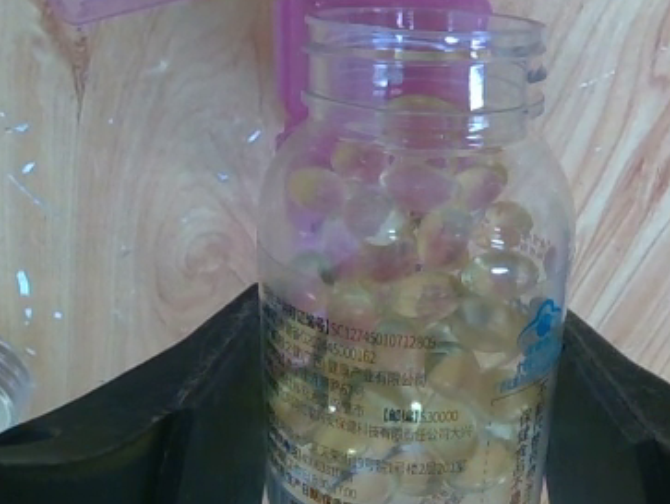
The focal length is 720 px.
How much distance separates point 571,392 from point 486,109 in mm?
45

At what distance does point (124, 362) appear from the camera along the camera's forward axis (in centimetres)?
22.2

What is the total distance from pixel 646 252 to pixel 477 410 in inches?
4.14

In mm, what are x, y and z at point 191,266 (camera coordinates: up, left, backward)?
(-4, 38, -197)

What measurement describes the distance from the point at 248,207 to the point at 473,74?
0.096 metres

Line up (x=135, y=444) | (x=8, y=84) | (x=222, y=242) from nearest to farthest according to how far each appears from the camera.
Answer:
1. (x=135, y=444)
2. (x=8, y=84)
3. (x=222, y=242)

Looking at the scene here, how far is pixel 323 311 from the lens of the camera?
107 millimetres

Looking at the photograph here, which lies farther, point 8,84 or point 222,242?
point 222,242

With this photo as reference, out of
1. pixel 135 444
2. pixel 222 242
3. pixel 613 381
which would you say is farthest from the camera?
pixel 222 242

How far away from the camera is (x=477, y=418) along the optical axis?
4.32 inches

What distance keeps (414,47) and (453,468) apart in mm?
63

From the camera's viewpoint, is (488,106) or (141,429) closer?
(141,429)

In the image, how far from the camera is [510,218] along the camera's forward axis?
0.104 metres

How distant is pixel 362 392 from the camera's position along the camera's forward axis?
108 millimetres

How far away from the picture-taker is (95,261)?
0.647ft

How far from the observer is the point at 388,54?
9.9 cm

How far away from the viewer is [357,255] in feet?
0.341

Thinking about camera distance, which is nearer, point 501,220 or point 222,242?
point 501,220

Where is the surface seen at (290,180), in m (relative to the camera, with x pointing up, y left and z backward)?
(0.011, 0.006, -0.111)

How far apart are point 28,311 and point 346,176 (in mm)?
138

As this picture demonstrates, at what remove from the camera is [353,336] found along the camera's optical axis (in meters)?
0.106

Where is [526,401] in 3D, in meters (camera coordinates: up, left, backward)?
(-0.024, -0.031, -0.114)
